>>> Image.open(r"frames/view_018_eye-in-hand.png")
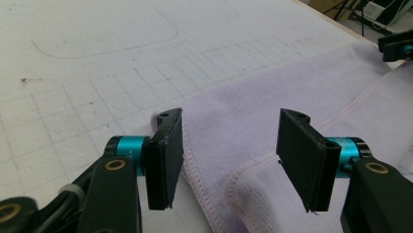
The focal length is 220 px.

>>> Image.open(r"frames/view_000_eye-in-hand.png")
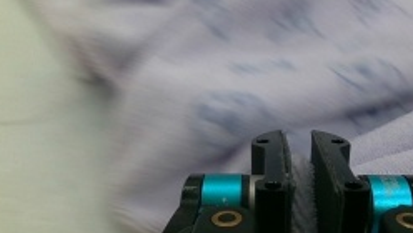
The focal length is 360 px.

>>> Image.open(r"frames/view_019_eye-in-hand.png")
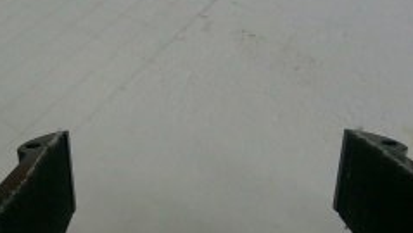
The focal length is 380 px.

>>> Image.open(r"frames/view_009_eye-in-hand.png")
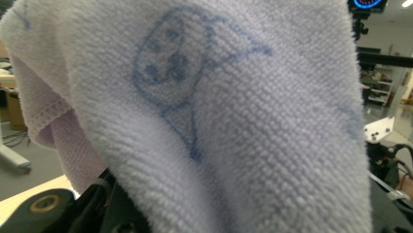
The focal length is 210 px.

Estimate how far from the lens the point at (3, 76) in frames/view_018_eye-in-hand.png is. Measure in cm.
16.2 cm.
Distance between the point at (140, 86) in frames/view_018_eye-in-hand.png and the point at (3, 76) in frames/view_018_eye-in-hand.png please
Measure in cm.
9.6 cm.
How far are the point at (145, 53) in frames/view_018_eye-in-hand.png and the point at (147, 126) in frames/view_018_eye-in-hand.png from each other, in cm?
9.3 cm.
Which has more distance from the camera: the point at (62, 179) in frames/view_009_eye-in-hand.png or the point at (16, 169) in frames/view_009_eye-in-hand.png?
The point at (16, 169) in frames/view_009_eye-in-hand.png.
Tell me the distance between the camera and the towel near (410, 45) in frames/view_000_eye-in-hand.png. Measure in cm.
15.7 cm.
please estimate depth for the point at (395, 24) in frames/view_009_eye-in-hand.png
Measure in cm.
240.7 cm.
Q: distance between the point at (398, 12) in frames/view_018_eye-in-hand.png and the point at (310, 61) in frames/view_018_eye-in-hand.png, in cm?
340.1 cm.
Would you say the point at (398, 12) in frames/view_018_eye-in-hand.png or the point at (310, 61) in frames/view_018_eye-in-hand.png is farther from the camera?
The point at (398, 12) in frames/view_018_eye-in-hand.png.
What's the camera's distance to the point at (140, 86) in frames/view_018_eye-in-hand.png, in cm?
18.8 cm.
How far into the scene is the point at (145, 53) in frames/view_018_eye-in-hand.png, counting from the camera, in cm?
22.0 cm.
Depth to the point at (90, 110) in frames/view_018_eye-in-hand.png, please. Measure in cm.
15.9 cm.
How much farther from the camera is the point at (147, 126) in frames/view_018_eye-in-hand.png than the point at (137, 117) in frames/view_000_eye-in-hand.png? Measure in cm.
3.3 cm.
